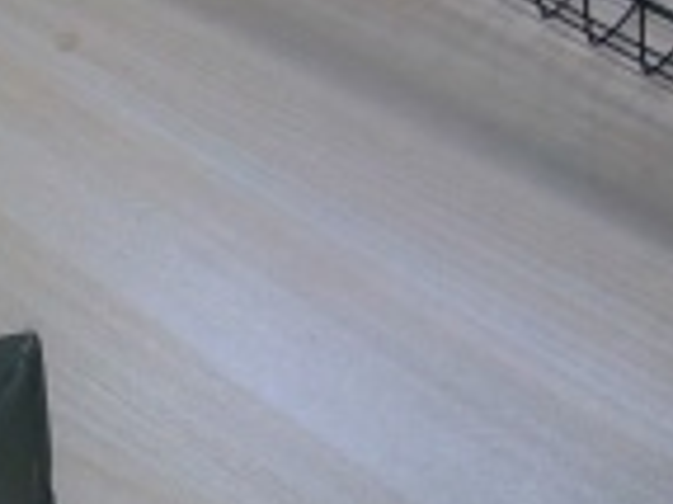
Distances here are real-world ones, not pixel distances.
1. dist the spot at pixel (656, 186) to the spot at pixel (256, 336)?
Estimated: 7.6 centimetres.
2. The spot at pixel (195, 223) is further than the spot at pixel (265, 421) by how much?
That's about 2.8 centimetres.
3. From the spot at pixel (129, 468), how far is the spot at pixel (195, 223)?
Around 5.2 centimetres, point to point.
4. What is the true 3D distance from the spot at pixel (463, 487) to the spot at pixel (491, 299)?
It's about 3.5 centimetres.
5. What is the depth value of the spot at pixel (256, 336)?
The spot at pixel (256, 336) sits about 18.5 centimetres away.
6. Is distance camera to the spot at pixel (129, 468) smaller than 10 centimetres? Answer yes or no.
no
